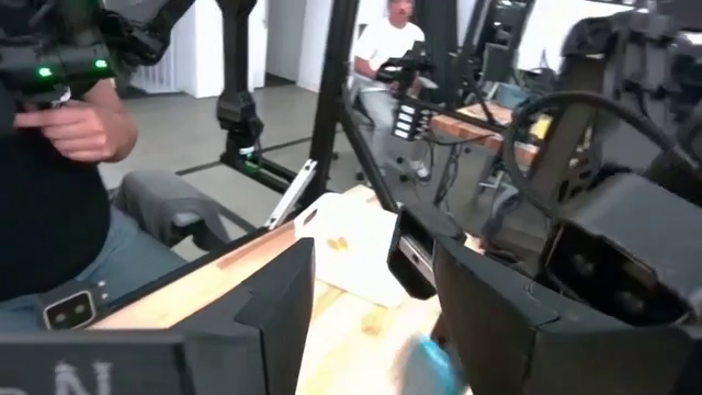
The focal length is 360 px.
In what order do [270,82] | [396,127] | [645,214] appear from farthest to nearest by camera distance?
[270,82] → [396,127] → [645,214]

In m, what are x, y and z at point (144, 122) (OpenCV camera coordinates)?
(-1.860, -0.651, 3.220)

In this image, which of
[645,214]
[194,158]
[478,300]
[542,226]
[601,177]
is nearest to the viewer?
[478,300]

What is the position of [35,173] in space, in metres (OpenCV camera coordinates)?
(-0.399, -0.025, 0.449)

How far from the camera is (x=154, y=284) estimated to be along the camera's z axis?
0.49 metres

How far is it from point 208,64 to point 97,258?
12.545ft

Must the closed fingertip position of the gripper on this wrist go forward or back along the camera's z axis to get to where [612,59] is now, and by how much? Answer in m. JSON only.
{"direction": "forward", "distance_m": 0.188}

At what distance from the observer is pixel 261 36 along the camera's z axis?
4.72 m

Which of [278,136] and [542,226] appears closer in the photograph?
[542,226]

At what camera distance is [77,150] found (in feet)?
1.42

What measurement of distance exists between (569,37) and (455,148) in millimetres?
1342

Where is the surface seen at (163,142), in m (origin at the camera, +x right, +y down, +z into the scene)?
(-1.528, -0.429, 2.934)

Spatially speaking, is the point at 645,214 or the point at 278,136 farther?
the point at 278,136

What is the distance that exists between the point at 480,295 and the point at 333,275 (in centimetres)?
49.3

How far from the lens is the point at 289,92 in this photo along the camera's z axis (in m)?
5.00

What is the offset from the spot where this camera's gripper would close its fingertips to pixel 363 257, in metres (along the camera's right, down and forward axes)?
(0.013, 0.084, 0.474)

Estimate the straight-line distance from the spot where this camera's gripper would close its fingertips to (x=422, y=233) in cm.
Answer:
9.1

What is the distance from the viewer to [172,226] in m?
0.78

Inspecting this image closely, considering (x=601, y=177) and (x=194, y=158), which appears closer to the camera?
(x=601, y=177)

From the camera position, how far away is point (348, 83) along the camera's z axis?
24.76 inches

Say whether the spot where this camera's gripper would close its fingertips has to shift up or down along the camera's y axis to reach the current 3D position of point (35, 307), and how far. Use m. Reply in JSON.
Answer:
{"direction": "down", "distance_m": 0.101}

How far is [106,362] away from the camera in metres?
0.04

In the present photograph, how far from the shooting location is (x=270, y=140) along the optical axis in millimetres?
3276

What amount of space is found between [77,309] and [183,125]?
129.41 inches

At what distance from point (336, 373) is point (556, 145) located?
1.271ft

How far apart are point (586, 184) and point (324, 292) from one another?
1.300 ft

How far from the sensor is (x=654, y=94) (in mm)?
273
